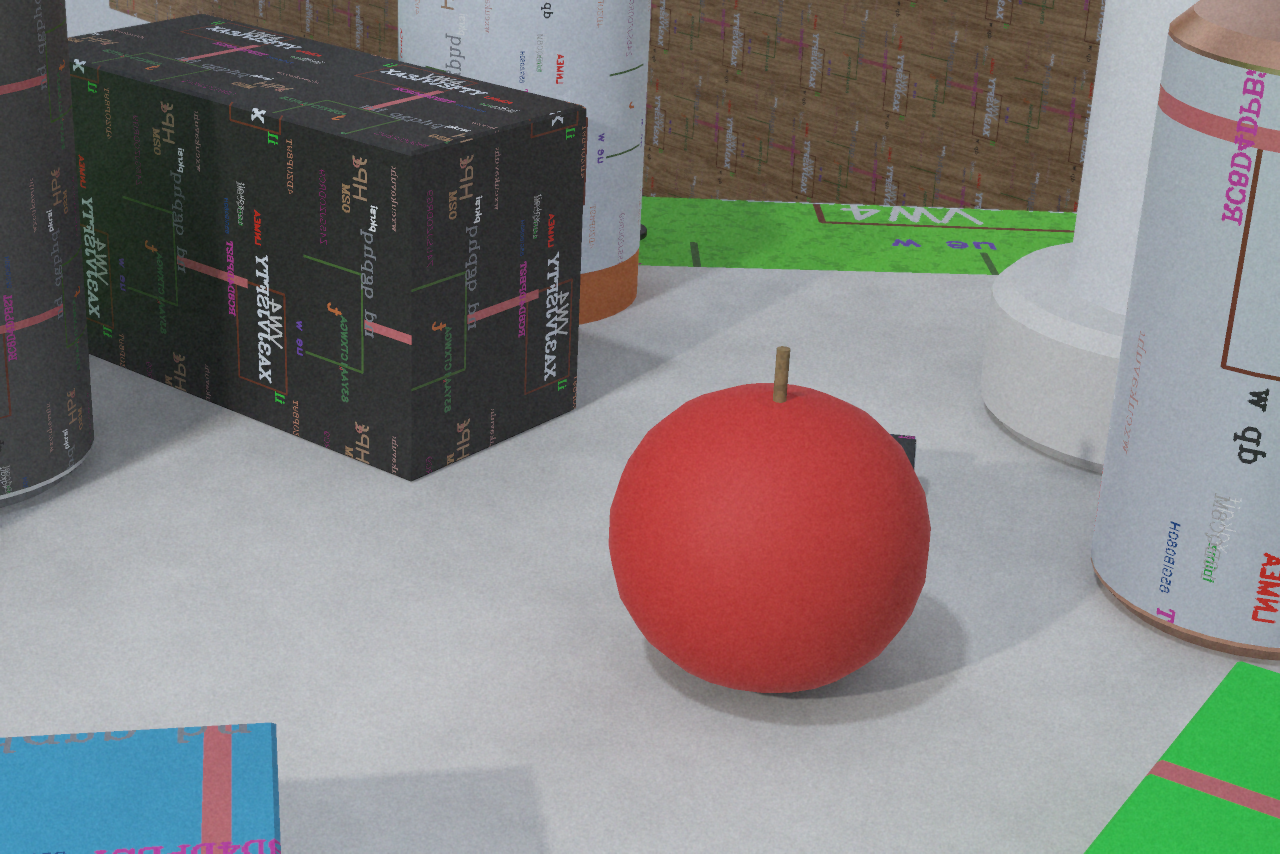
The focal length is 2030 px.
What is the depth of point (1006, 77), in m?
3.226
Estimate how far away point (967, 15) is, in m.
3.253
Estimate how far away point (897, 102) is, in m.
3.401
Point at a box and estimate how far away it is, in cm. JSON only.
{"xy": [329, 237], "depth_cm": 45.6}
